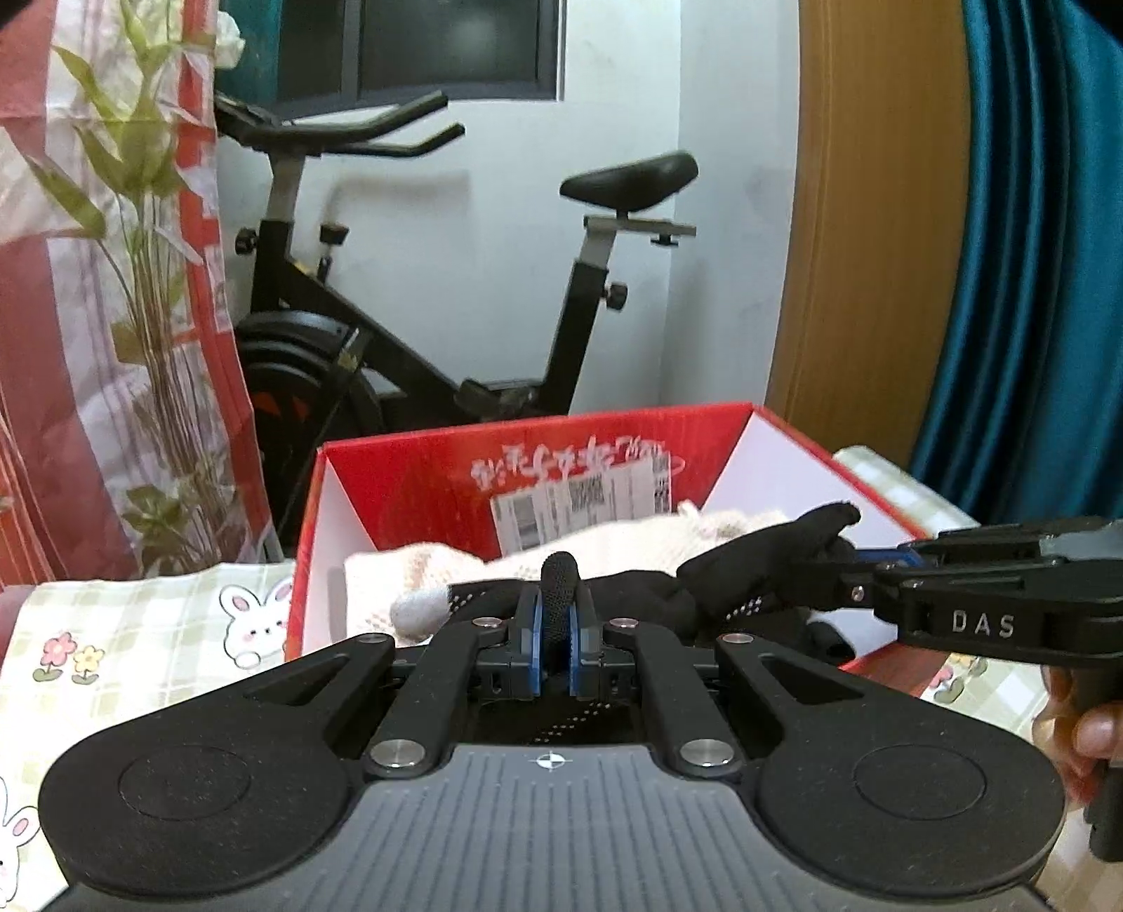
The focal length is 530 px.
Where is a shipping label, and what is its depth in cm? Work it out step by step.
Position in the image: (583, 506)
Edges: (495, 525), (670, 479)
Span in the image = √((670 − 495)² + (525 − 479)²) = 181 px
Actual span ≈ 13.1 cm
Distance = focal length × actual span ÷ span in the image = 530 × 13.1 ÷ 181 = 38.4 cm
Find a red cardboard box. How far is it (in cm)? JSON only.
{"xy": [422, 485], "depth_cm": 32.7}
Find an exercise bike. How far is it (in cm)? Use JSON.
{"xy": [403, 361], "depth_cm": 95.0}
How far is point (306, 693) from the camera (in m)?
0.076
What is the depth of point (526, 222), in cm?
110.4
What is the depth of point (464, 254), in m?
1.119
